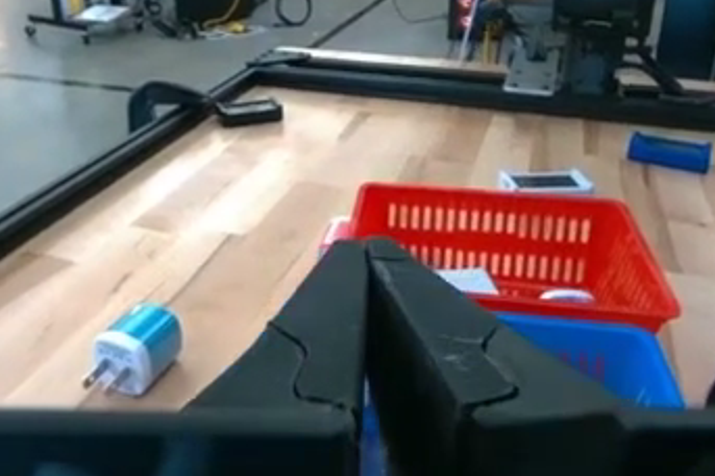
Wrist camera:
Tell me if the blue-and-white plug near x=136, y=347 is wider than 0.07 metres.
no

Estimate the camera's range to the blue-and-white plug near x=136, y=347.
The blue-and-white plug near x=136, y=347 sits 32.2 centimetres from the camera.

